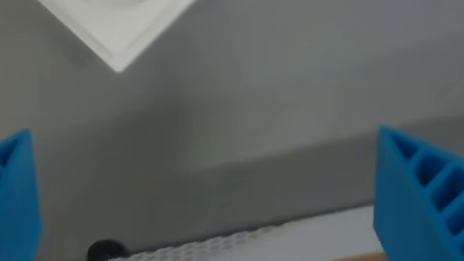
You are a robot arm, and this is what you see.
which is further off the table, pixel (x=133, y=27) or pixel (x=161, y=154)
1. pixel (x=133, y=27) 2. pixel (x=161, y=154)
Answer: 1
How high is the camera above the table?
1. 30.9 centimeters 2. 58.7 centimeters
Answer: 1
